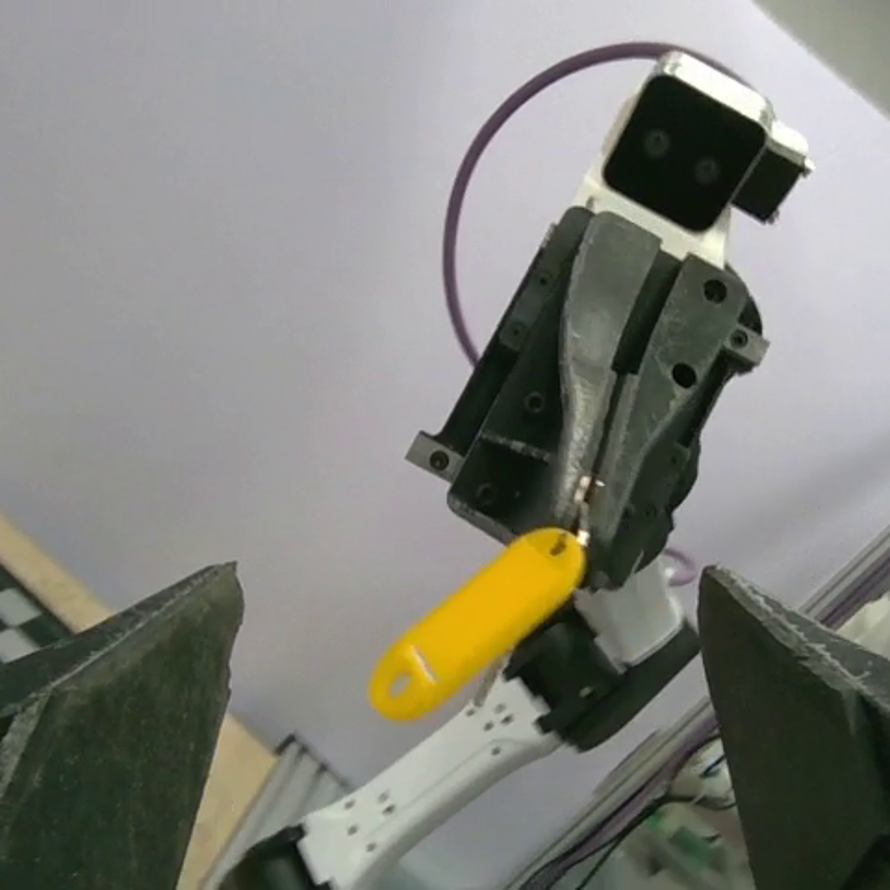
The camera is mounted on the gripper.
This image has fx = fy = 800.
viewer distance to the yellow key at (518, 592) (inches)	6
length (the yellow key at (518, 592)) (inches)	2
